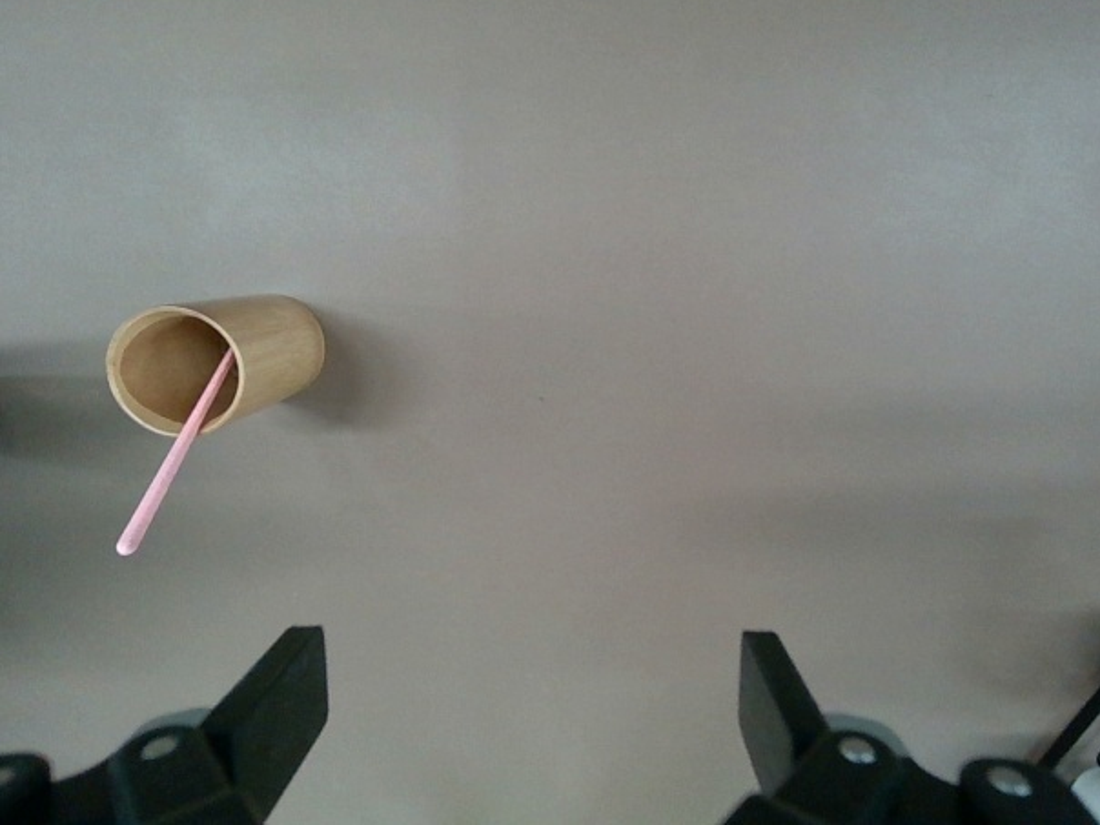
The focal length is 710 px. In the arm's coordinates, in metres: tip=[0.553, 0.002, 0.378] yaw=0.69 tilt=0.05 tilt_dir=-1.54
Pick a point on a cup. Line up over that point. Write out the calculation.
Cup: at (164, 356)
Going straight down, the gripper lands at: (584, 390)
Gap right in the picture: about -0.271 m
Gap up in the picture: about 0.037 m
Picture right, in the arm's axes = (cos(yaw), sin(yaw)) = (cos(0.69), sin(0.69)) = (0.771, 0.637)
Picture up, in the arm's axes = (-sin(yaw), cos(yaw)) = (-0.637, 0.771)
Move = gap right * picture right + gap up * picture up = -0.271 * (0.771, 0.637) + 0.037 * (-0.637, 0.771) = (-0.233, -0.144) m
Target = tip + move = (0.553, 0.002) + (-0.233, -0.144) = (0.320, -0.142) m
Length of the move = sqrt((-0.233)^2 + (-0.144)^2) = 0.274 m
Already lined up (within 0.02 m)? 0.274 >= 0.02, so no
